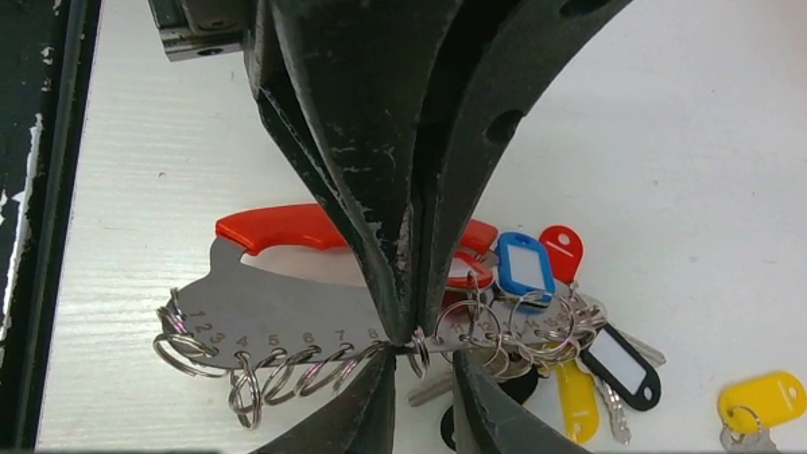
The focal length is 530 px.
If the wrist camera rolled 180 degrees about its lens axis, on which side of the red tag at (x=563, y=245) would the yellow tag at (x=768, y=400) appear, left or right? left
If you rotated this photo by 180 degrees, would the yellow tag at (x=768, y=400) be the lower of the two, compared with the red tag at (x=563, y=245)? no
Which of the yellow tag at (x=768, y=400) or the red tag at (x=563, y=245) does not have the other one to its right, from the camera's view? the yellow tag
